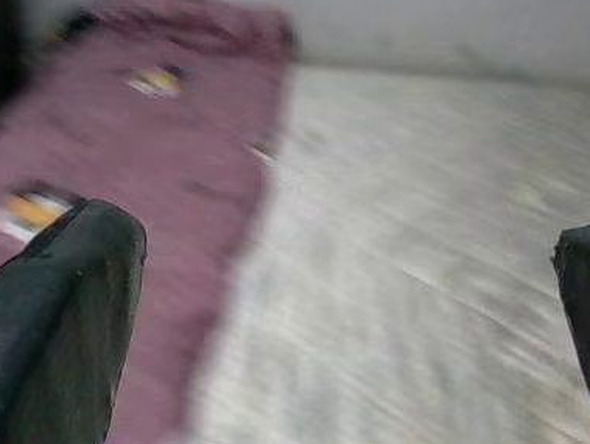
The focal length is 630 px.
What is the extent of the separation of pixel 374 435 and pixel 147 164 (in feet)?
1.669

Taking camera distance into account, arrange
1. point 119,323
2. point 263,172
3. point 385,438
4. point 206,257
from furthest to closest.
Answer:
point 263,172
point 206,257
point 385,438
point 119,323

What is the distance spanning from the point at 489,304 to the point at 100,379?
65.4 cm

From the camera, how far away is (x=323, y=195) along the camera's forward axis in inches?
33.90

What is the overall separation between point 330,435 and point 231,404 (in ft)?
0.290

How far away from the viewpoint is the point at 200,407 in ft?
1.726

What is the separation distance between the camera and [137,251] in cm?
10.2

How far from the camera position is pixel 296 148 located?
3.194 ft

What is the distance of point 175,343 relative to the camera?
21.80 inches

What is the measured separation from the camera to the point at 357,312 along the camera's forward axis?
661mm

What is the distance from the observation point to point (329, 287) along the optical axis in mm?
694

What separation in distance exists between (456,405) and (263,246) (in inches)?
11.55

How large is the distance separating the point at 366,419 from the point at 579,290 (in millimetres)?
476

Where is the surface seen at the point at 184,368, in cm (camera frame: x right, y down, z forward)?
(-9.2, 12.2, 53.1)

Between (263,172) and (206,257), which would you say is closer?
(206,257)

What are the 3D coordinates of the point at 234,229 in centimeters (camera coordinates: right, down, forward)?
(-6.9, 0.9, 72.8)

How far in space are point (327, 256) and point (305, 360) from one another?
176 millimetres

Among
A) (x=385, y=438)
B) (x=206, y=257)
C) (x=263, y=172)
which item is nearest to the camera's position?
(x=385, y=438)

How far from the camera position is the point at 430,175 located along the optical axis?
0.928m

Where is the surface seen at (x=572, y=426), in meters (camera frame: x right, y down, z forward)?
(0.242, 0.178, 0.554)

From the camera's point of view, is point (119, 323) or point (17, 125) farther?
point (17, 125)

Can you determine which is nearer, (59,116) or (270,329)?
(270,329)

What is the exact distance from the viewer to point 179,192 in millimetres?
804
